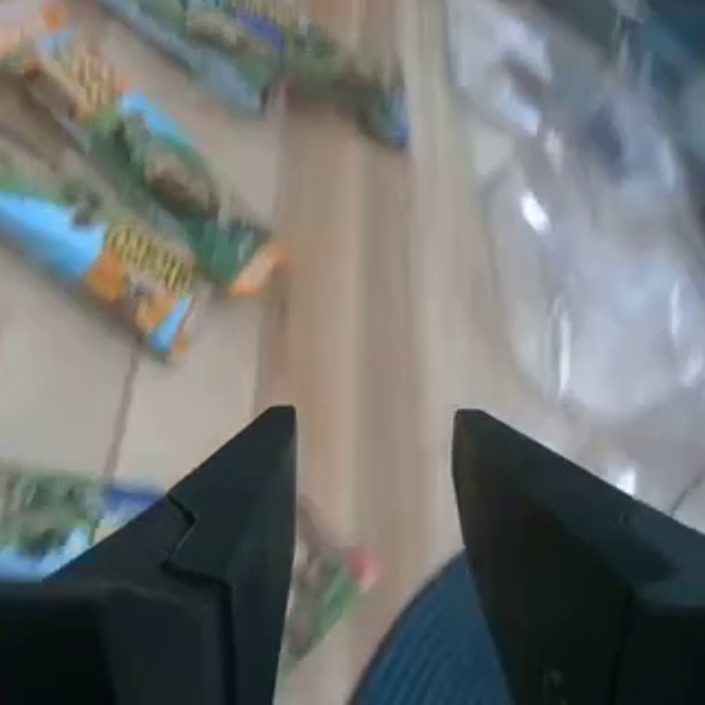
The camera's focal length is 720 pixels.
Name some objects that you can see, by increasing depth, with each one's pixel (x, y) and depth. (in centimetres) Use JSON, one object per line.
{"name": "snack bar wrapper", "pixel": [328, 577], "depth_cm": 23.5}
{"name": "dark blue round object", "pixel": [440, 648], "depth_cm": 25.5}

